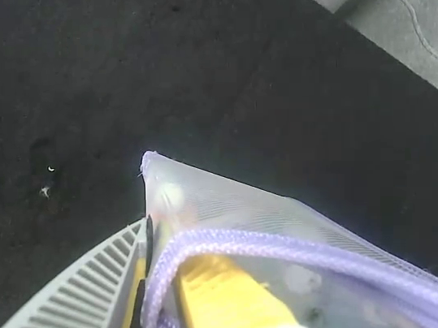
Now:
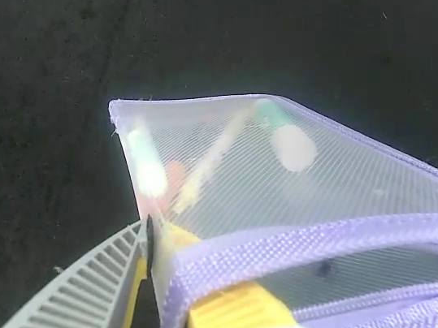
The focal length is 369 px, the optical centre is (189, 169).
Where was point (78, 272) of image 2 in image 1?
on the gripper
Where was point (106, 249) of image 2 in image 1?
on the gripper
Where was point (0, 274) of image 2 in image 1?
hidden
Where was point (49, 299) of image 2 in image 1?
on the gripper
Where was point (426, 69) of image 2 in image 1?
out of view
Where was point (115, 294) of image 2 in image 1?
on the gripper
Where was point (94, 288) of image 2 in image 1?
on the gripper
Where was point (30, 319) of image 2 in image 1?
on the gripper
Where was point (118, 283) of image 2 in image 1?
on the gripper
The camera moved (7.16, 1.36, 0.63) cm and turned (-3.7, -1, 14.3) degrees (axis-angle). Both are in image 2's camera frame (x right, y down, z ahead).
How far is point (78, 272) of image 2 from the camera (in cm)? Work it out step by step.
In image 1: it moves with the camera, so can't triangulate
Depth ~ 9.7 cm
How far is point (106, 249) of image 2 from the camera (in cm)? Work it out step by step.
In image 1: it moves with the camera, so can't triangulate
Depth ~ 11.1 cm
